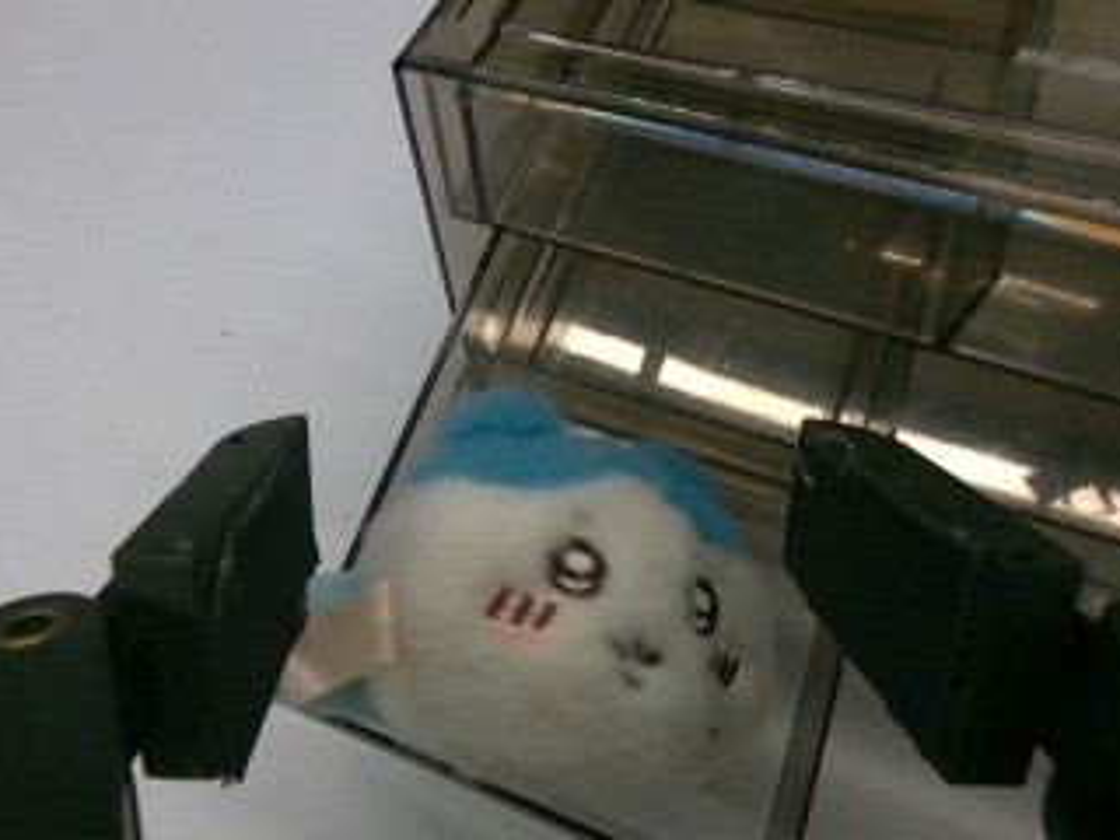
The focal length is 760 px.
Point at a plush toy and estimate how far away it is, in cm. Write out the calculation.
Position in the image: (540, 624)
Opposite edges: (485, 777), (616, 441)
Apparent size = √((616 − 485)² + (777 − 441)²) = 361 px
Actual size ≈ 4.1 cm
Distance from the camera = focal length × actual size / apparent size = 760 × 4.1 / 361 = 8.6 cm
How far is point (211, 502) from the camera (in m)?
0.068
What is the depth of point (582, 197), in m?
0.112
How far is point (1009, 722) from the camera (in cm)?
6.3
